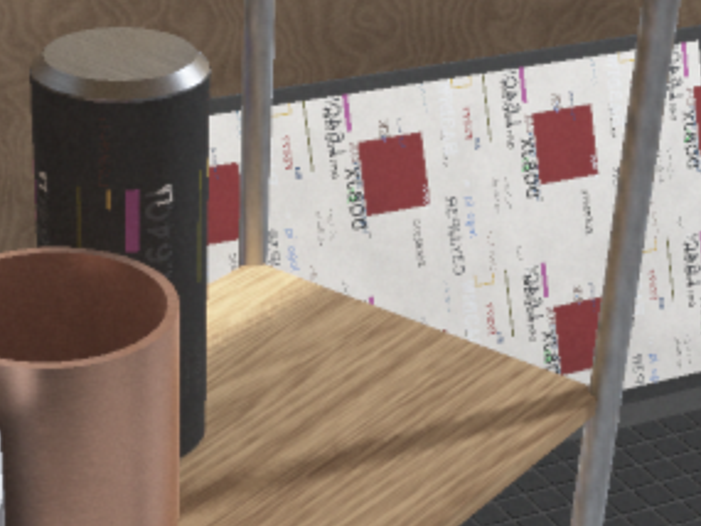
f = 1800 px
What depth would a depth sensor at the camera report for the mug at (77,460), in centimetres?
Approximately 43.8cm.

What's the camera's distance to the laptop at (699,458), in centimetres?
102.9cm from the camera.

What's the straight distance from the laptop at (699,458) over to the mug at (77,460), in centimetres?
Approximately 65.1cm.

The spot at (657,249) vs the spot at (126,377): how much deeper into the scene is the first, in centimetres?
By about 65.0cm.

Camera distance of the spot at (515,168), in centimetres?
That's 103.8cm.

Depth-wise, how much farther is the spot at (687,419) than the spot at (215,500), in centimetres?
Around 50.9cm deeper.

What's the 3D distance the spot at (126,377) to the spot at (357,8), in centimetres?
I'd say 72.5cm.

